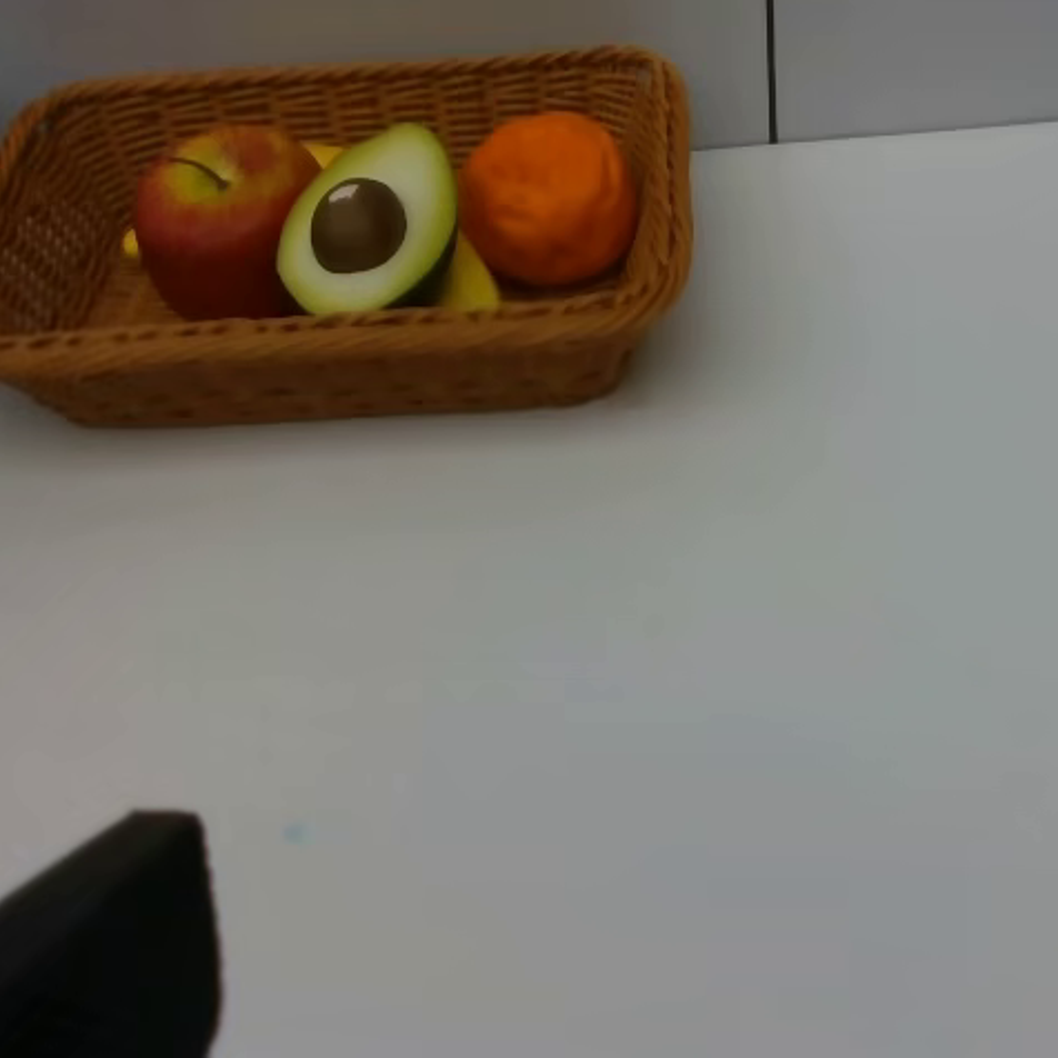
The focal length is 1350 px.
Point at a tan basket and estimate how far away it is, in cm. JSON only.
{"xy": [92, 345], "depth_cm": 49.5}
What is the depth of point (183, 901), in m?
0.104
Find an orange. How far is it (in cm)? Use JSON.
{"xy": [545, 185], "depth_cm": 55.4}
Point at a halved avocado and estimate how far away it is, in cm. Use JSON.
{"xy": [367, 234], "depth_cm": 50.9}
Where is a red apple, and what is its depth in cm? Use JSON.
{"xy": [214, 201], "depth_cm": 53.0}
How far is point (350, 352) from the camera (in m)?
0.495
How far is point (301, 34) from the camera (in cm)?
63.6
